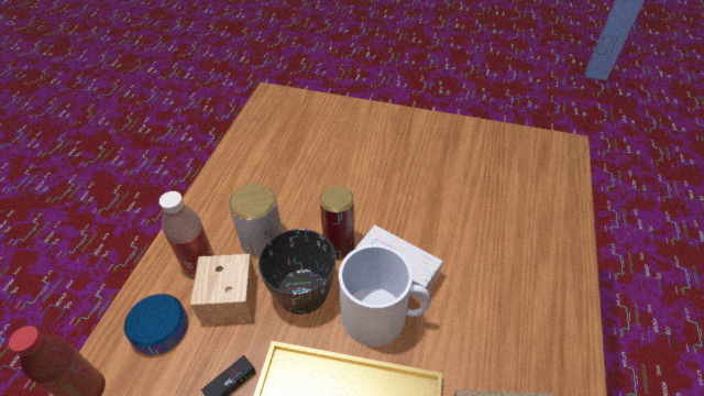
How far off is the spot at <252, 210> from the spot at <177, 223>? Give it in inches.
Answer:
~4.3 inches.
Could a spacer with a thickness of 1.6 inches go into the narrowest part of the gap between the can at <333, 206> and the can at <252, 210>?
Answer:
Yes.
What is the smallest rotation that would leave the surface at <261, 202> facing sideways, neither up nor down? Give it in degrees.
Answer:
~90°.
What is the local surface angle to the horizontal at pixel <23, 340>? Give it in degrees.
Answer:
~0°.
